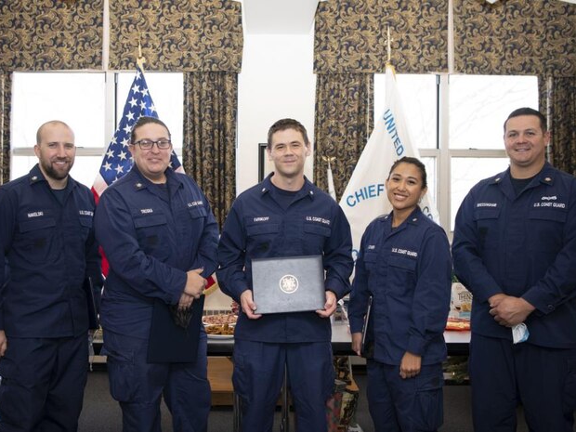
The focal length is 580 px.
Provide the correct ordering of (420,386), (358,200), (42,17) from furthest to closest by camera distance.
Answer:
1. (42,17)
2. (358,200)
3. (420,386)

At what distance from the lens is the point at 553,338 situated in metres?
2.34

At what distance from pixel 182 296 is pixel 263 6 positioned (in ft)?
9.83

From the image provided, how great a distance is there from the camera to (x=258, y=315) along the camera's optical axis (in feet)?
7.44

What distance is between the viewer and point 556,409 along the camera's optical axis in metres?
2.30

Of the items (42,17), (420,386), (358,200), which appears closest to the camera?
(420,386)

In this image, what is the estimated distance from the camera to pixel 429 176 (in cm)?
560

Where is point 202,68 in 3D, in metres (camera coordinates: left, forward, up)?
(0.78, 5.21, 1.33)

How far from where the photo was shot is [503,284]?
2472 millimetres

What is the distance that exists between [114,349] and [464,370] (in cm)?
304

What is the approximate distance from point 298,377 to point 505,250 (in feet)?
3.37

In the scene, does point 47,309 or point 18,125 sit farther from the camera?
point 18,125

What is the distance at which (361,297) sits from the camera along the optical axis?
2547 millimetres

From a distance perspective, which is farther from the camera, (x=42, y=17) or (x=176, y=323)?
(x=42, y=17)

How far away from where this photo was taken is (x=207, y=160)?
523 cm

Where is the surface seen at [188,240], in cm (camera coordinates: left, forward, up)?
(43, 249, -10)

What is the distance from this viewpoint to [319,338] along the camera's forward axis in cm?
233

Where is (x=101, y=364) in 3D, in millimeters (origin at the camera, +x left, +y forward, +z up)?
(1670, 5168, -1332)

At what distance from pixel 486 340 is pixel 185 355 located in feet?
4.19

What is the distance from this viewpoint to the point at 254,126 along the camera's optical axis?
17.6 feet

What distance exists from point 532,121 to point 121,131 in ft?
9.50

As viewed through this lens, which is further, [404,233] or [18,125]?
[18,125]

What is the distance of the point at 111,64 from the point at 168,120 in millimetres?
710
